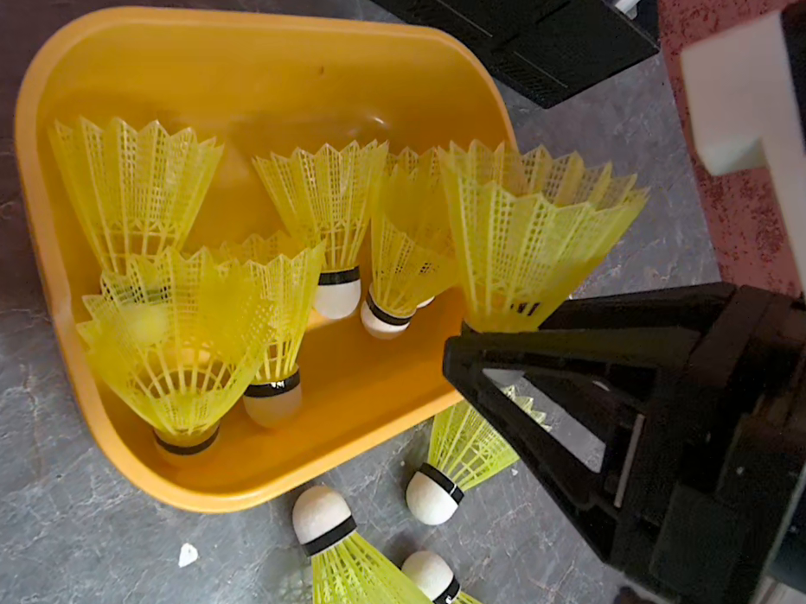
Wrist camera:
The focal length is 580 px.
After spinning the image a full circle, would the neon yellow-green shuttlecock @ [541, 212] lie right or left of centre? right
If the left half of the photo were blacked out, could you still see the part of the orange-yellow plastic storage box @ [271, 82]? no
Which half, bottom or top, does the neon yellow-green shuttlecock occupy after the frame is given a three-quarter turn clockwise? top
